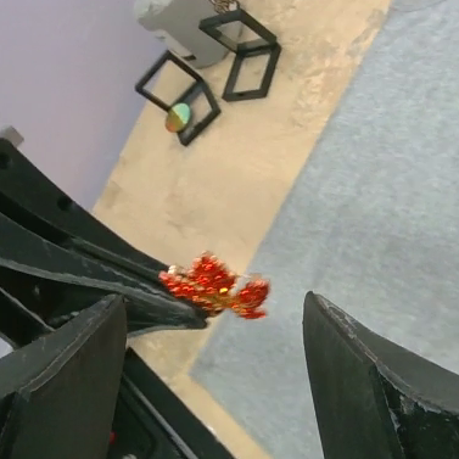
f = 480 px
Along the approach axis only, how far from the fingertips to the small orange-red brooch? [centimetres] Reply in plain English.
The approach depth from the fingertips to the small orange-red brooch is about 3.5 centimeters.
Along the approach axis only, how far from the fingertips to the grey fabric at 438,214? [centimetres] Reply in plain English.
The approach depth from the fingertips to the grey fabric at 438,214 is about 18.8 centimeters.
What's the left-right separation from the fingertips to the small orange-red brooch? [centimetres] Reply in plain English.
I need to move sideways to line up with the small orange-red brooch, and the move is 0.2 centimeters to the left.
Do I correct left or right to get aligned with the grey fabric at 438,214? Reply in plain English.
In this image, the grey fabric at 438,214 sits on the gripper's right.
